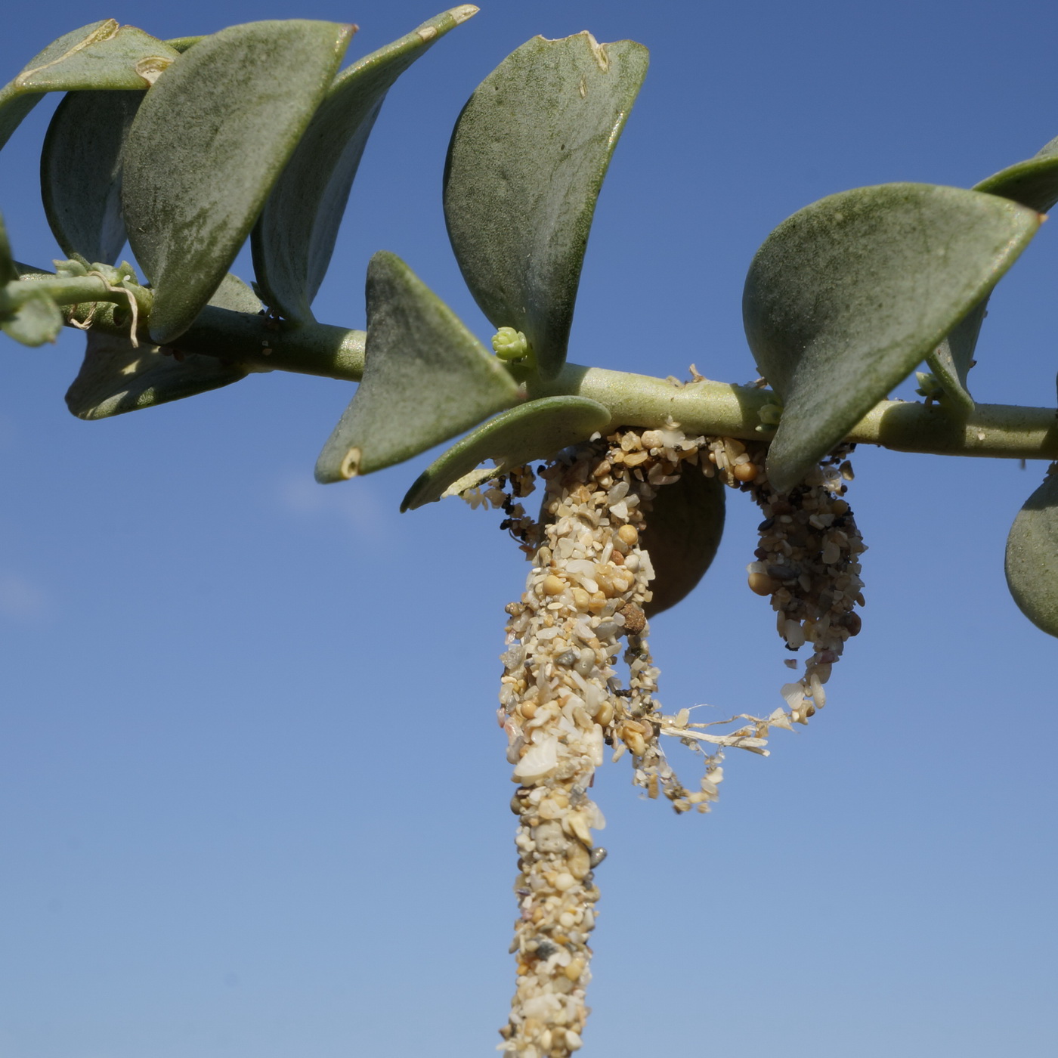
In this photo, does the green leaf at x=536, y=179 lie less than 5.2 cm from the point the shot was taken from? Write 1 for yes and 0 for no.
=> 0
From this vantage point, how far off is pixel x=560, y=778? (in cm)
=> From where the picture was taken, pixel x=560, y=778 is about 8.3 cm away.
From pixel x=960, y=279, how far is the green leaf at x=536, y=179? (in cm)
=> Measured in 3D, the distance from pixel x=960, y=279 to the green leaf at x=536, y=179 is 2.2 cm.
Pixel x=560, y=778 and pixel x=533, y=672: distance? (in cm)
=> The estimated distance from pixel x=533, y=672 to pixel x=560, y=778 is 0.6 cm.
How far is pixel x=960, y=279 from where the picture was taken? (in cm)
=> Pixel x=960, y=279 has a depth from the camera of 7.6 cm.
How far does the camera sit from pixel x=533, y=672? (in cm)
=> The estimated depth of pixel x=533, y=672 from the camera is 8.6 cm.
